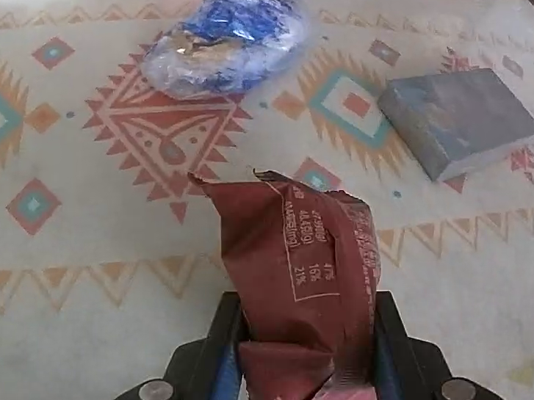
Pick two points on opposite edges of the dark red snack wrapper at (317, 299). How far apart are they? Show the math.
Physical span ≈ 3.1 cm
Edge pixels: (246, 317), (377, 284)
Span in pixels = √((377 − 246)² + (317 − 284)²) = 135 px
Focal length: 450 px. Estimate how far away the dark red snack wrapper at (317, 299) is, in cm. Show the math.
Distance = focal length × physical span ÷ span in pixels = 450 × 3.1 ÷ 135 = 10.3 cm
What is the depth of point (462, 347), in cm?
16.2
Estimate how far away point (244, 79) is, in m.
0.19
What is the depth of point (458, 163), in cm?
20.1
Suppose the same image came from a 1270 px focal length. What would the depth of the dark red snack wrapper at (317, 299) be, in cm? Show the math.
Distance = focal length × physical span ÷ span in pixels = 1270 × 3.1 ÷ 135 = 29.2 cm
